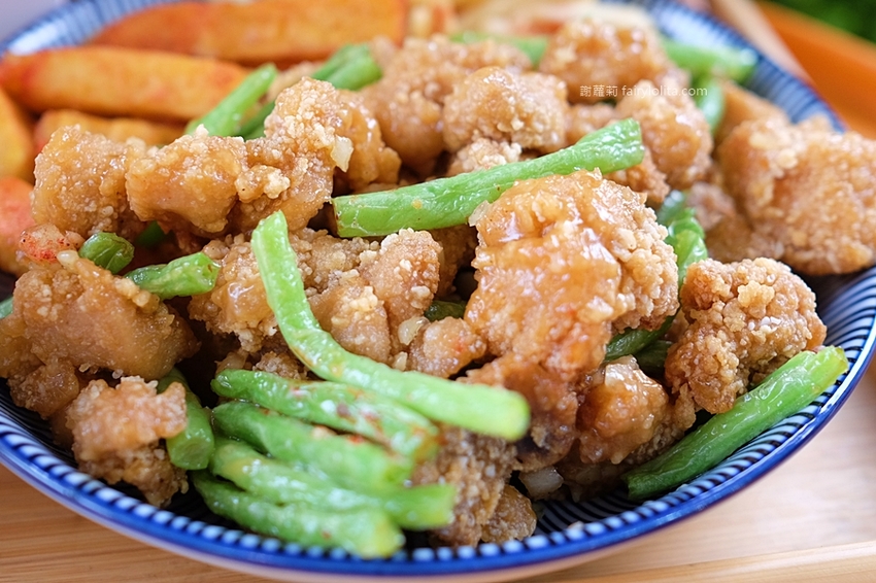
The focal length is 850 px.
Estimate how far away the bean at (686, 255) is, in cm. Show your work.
Edge pixels: (690, 207), (613, 360)
True size ≈ 4.2 cm
Size in the image = √((690 − 613)² + (360 − 207)²) = 171 px
Distance = focal length × true size / size in the image = 850 × 4.2 / 171 = 20.9 cm
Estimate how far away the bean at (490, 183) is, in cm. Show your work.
Edge pixels: (336, 228), (642, 144)
True size ≈ 7.2 cm
Size in the image = √((642 − 336)² + (228 − 144)²) = 317 px
Distance = focal length × true size / size in the image = 850 × 7.2 / 317 = 19.3 cm
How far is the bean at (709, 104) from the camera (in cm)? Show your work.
Edge pixels: (709, 74), (713, 135)
True size ≈ 1.8 cm
Size in the image = √((713 − 709)² + (135 − 74)²) = 61 px
Distance = focal length × true size / size in the image = 850 × 1.8 / 61 = 25.1 cm
